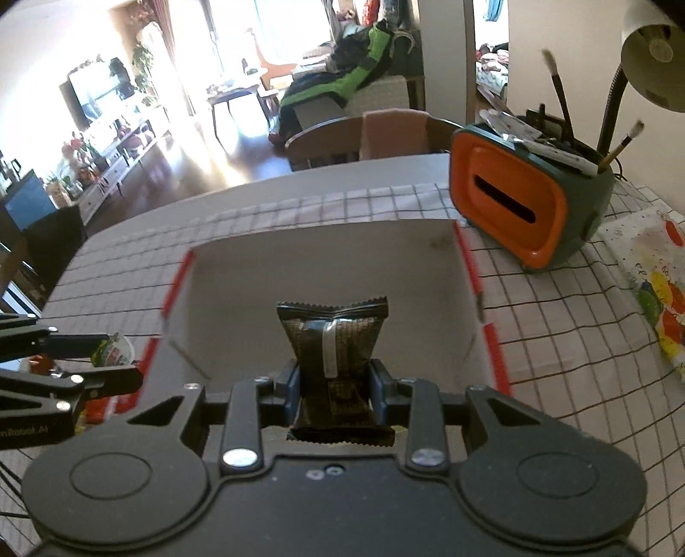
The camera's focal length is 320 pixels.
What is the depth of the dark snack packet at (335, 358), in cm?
13.0
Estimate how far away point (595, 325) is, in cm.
27.6
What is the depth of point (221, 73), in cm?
334.6
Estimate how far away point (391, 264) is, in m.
0.311
